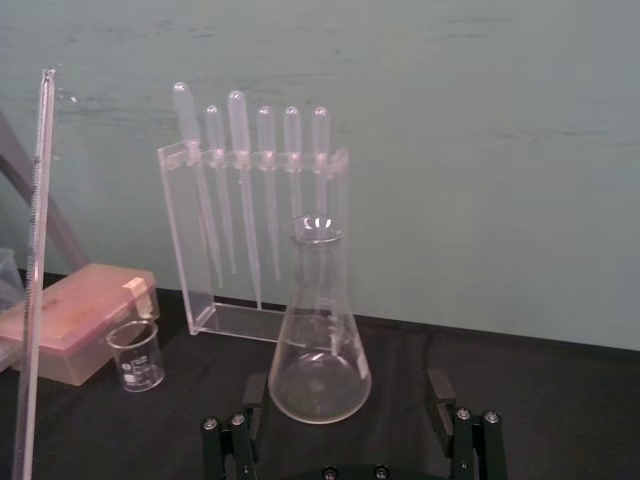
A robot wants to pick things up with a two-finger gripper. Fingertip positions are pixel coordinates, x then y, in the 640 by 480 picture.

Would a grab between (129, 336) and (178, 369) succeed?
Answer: Yes

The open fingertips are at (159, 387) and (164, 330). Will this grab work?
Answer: No

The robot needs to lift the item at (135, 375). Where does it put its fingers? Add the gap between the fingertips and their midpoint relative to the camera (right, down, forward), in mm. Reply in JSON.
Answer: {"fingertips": [[103, 373], [175, 347]], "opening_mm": 60, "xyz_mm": [-161, 100, 344]}

